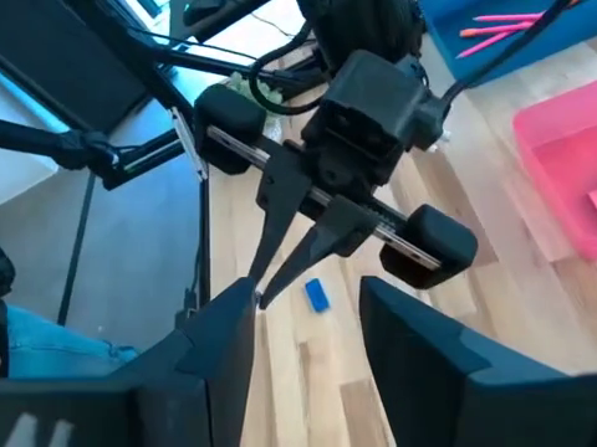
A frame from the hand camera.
Operator: Where along the depth axis is point (91, 106), counting from the camera? Answer in a sentence.
Robot: It's about 258 cm away.
Operator: Where along the depth axis is point (54, 229), counting from the camera? Answer in a sentence.
Robot: It's about 263 cm away.
Operator: Where along the depth axis is point (363, 405), counting from the camera? Answer in a sentence.
Robot: It's about 46 cm away.
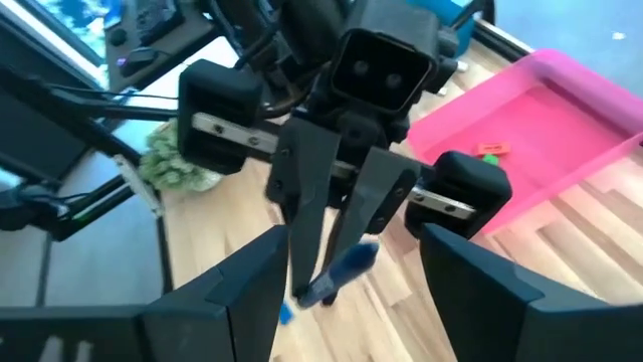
Operator: Where along the depth axis is point (379, 308), counting from the camera? Answer in a sentence.
Robot: It's about 45 cm away.
Operator: Where along the depth axis is point (380, 126), counting from the camera? Answer in a sentence.
Robot: It's about 18 cm away.
Operator: Where along the depth axis is point (332, 335), counting from the camera? Answer in a sentence.
Robot: It's about 45 cm away.
